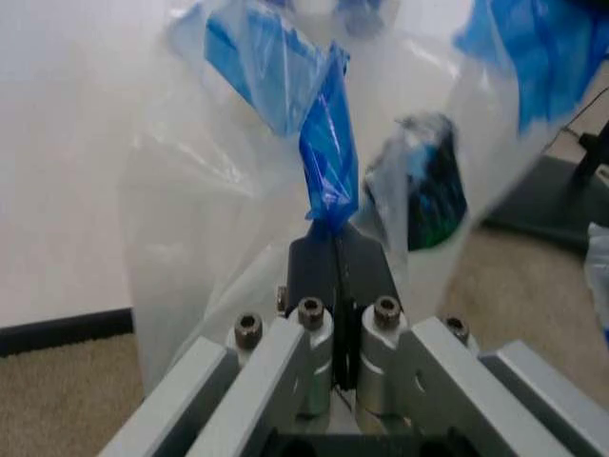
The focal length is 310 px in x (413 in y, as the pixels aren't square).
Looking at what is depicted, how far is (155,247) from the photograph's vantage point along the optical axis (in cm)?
50.9

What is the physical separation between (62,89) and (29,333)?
1.139 ft

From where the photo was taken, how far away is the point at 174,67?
384mm

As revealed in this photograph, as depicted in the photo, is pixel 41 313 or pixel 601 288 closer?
pixel 41 313

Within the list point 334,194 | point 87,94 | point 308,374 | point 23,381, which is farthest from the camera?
point 23,381

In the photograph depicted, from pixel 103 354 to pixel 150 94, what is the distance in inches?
14.87

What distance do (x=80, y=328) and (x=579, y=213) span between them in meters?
1.496

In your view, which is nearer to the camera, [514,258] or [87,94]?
[87,94]

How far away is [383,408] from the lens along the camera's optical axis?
9.2 centimetres

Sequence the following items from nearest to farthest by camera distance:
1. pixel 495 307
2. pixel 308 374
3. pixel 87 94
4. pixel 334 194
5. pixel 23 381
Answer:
pixel 308 374 → pixel 334 194 → pixel 87 94 → pixel 23 381 → pixel 495 307

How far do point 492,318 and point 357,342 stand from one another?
868mm

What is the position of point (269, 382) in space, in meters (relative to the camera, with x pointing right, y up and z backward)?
(-0.007, -0.025, -0.067)

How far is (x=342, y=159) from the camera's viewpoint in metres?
0.129

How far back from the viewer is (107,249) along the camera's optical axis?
49.1cm

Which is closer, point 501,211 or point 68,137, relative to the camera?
point 68,137

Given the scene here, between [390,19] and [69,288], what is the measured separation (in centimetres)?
59.6

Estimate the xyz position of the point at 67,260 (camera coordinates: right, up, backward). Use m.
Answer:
(-0.366, -0.035, -0.478)

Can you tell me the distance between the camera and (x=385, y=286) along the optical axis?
0.331 feet

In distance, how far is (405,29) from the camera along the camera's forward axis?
1.502ft

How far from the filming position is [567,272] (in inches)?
38.66

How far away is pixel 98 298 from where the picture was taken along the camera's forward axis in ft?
1.751

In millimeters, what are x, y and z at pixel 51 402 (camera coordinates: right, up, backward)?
(-404, -208, -495)

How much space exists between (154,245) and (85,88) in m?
0.201
